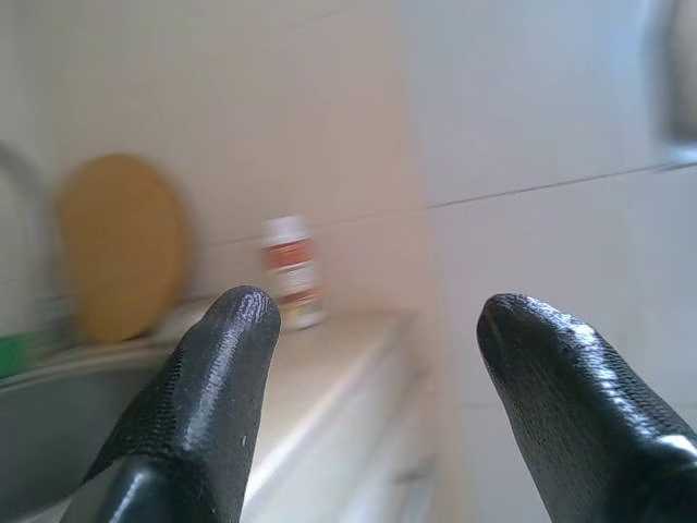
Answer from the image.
Query: From where the camera stands, is pixel x=107, y=132 or pixel x=539, y=454 closer?
Result: Going with pixel x=539, y=454.
Query: how far between pixel x=539, y=454 and pixel x=107, y=132
Result: ~88.9 cm
Query: From the camera's point of view, is pixel x=253, y=397 or pixel x=659, y=34 farther away?
Result: Pixel x=659, y=34 is the more distant one.
Query: what is distance of pixel x=649, y=68 to the camera
Result: Roughly 40.3 cm from the viewpoint.
Query: What's the distance from my viewpoint to pixel x=44, y=101?
Result: Maybe 76.7 cm.
Query: how far away is pixel x=71, y=41 from the camera in this shot
Result: That's 79.3 cm.
